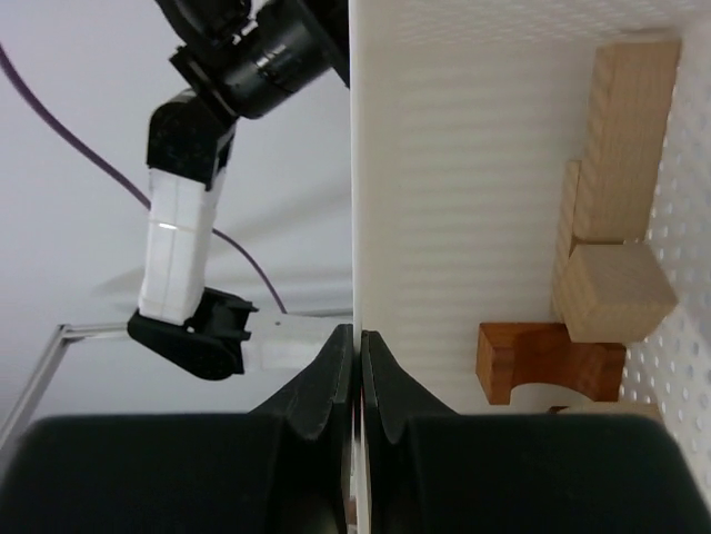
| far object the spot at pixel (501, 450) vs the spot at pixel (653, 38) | The spot at pixel (653, 38) |
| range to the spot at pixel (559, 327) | 22.1 centimetres |
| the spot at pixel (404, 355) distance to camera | 22.7 centimetres |
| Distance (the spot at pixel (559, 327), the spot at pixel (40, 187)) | 84.9 centimetres |
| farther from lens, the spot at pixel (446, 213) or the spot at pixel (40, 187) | The spot at pixel (40, 187) |
